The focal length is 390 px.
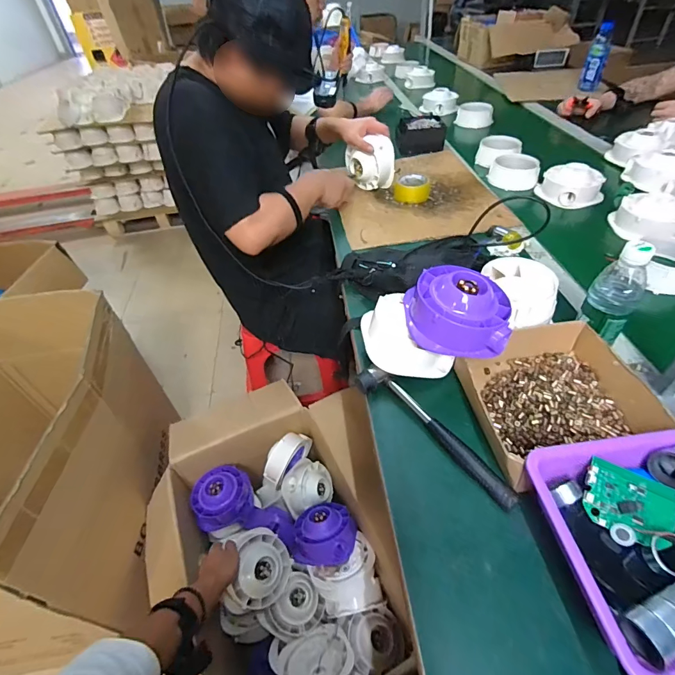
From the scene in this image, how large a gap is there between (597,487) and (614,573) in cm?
8.6

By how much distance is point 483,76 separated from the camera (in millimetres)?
1758

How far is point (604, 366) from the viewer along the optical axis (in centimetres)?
55.0

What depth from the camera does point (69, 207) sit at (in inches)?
89.75

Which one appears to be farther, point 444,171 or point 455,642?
point 444,171

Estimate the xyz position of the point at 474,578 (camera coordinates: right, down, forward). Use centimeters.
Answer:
(14.2, 25.0, 40.2)

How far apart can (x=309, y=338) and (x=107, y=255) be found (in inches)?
63.55

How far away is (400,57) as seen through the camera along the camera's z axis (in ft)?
6.759

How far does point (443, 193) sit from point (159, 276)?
5.104 ft

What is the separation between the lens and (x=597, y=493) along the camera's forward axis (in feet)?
1.329

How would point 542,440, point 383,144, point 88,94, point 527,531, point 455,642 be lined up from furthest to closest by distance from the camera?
1. point 88,94
2. point 383,144
3. point 542,440
4. point 527,531
5. point 455,642

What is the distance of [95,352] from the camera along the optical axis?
78.0cm

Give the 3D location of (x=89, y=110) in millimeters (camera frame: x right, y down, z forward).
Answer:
(-1146, -1052, 1793)

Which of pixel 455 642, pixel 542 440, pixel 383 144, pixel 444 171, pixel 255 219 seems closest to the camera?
pixel 455 642

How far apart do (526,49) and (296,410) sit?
6.174 feet

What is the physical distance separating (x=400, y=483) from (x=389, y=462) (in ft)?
0.099

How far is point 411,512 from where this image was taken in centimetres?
45.1

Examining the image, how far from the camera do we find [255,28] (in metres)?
0.677

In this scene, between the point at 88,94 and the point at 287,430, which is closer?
the point at 287,430

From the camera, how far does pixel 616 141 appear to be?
107.5cm

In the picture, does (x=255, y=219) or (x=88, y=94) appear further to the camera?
(x=88, y=94)

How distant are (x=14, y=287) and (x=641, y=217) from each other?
1.869 meters

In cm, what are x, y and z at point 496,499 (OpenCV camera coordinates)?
(18.6, 19.0, 45.2)
